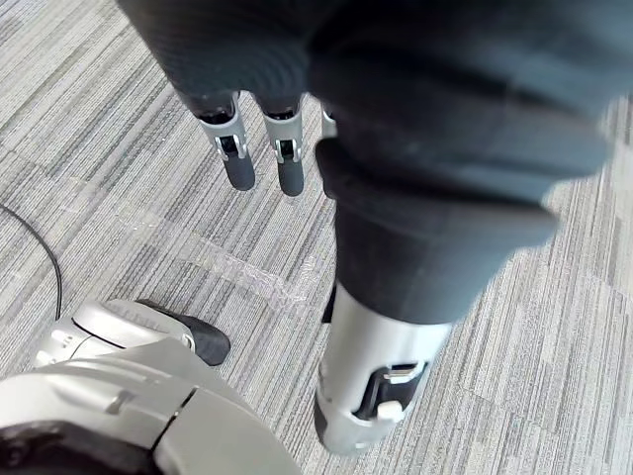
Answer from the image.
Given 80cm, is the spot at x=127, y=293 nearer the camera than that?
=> yes
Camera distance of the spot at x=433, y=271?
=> 7.6cm
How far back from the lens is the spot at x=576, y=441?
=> 76.7cm
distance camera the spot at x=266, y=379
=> 55.8cm
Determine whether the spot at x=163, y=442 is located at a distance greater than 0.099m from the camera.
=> yes
